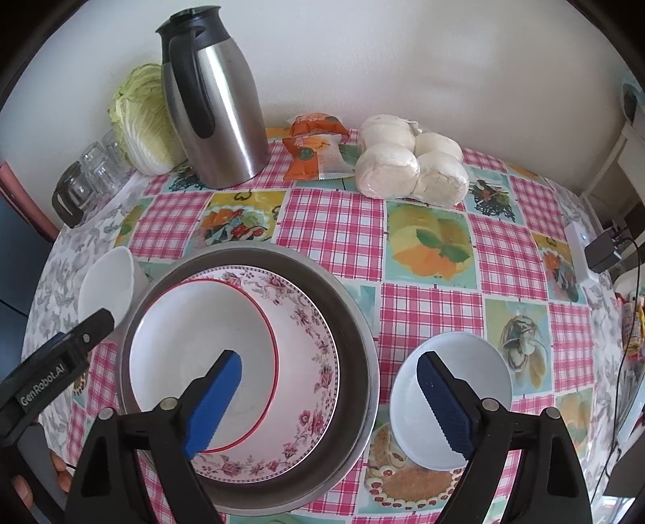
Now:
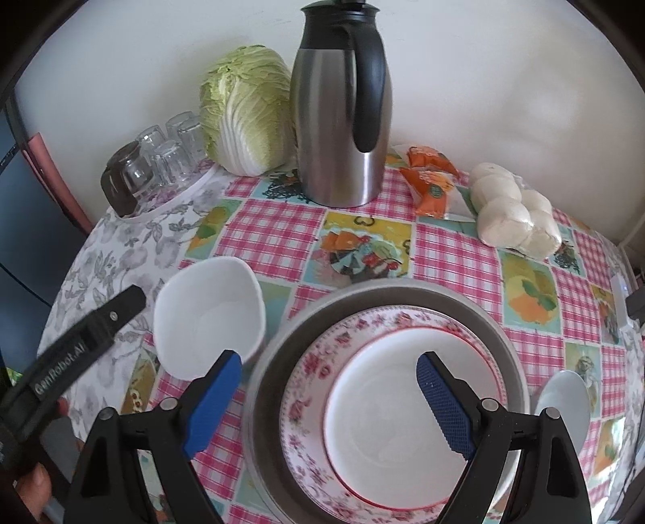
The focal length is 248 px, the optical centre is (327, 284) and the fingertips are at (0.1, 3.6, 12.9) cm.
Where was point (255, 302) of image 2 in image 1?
[130, 281]
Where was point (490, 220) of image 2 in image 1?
[363, 169]
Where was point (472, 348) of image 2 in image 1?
[242, 295]
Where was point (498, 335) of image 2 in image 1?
[330, 288]
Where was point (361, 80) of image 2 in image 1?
[181, 84]
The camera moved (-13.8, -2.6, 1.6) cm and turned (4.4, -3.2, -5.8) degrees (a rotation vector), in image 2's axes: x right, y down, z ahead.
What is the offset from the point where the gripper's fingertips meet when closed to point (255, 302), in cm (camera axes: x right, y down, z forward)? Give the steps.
In image 1: (130, 281)
Lens distortion: too large to triangulate
Depth by eye ≈ 19.8 cm
Right of the camera ≈ -5.9 cm
Down from the camera ≈ 1.5 cm
From the fingertips = (right, down, depth) − fingertips = (-5.9, 1.5, 19.8) − (0.1, 3.6, 12.9) = (-6.0, -2.1, 6.9) cm
Between the fingers? no
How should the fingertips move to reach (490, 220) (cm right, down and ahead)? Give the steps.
In image 1: (363, 169)
Lens distortion: too large to triangulate
Depth by eye ≈ 25.6 cm
Right of the camera ≈ 20.7 cm
Down from the camera ≈ -8.0 cm
From the fingertips = (right, down, depth) − fingertips = (20.7, -8.0, 25.6) − (0.1, 3.6, 12.9) = (20.6, -11.6, 12.7) cm
Between the fingers? no
